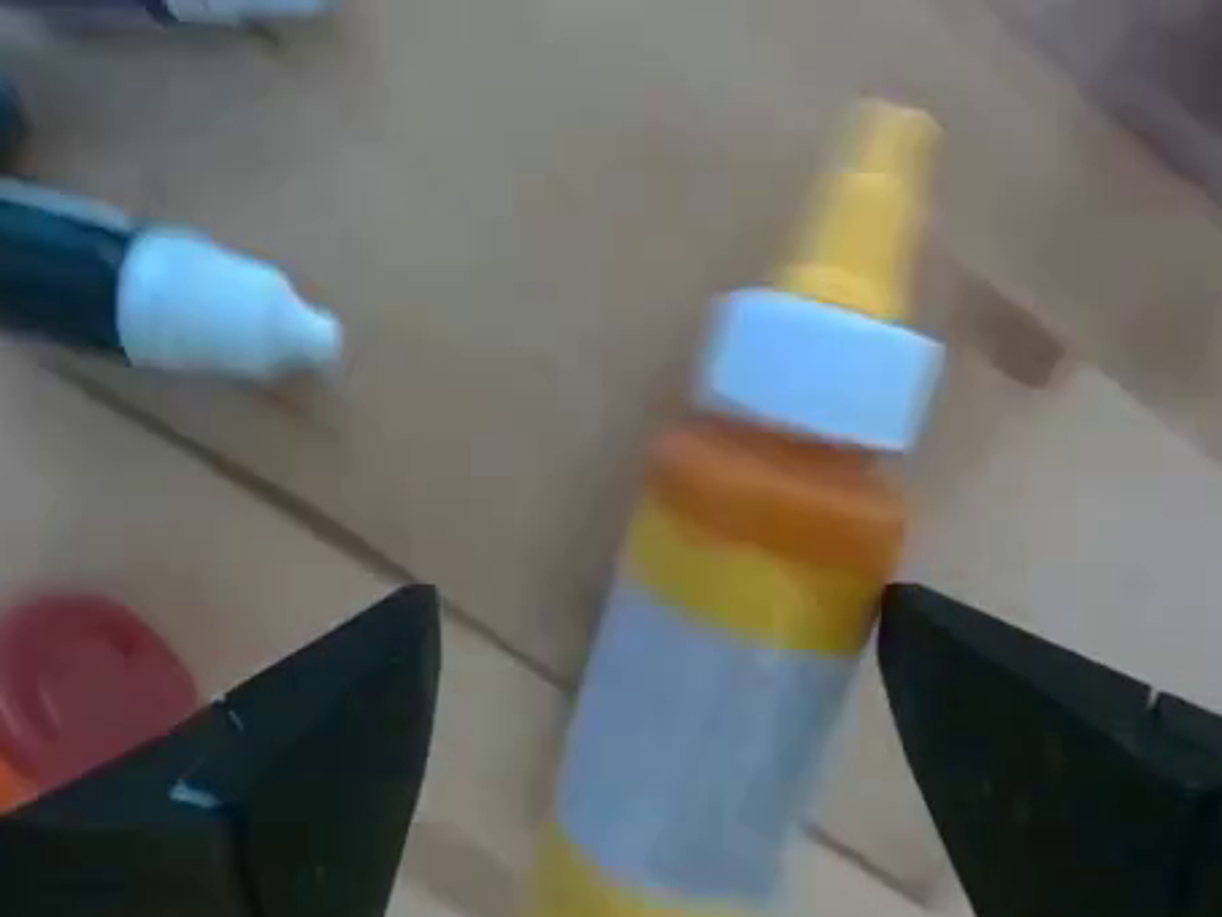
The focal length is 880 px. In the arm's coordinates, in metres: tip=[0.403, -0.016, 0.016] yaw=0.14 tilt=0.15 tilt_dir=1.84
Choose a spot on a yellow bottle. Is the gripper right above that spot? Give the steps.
Yellow bottle: at (752, 650)
Going straight down, the gripper lands at: (682, 635)
Offset right in the picture ≈ 0.008 m
Offset up in the picture ≈ -0.001 m
Picture right, in the arm's axes = (cos(yaw), sin(yaw)) = (cos(0.14), sin(0.14)) = (0.990, 0.140)
Picture up, in the arm's axes = (-sin(yaw), cos(yaw)) = (-0.140, 0.990)
Move = offset right · picture right + offset up · picture up = 0.008 · (0.990, 0.140) + (-0.001) · (-0.140, 0.990) = (0.008, 0.000) m
Goal = tip + move = (0.403, -0.016) + (0.008, 0.000) = (0.411, -0.016) m
Distance to move = √(0.008² + 0.000²) = 0.008 m
Lined up (within 0.02 m)? 0.008 < 0.02, so yes
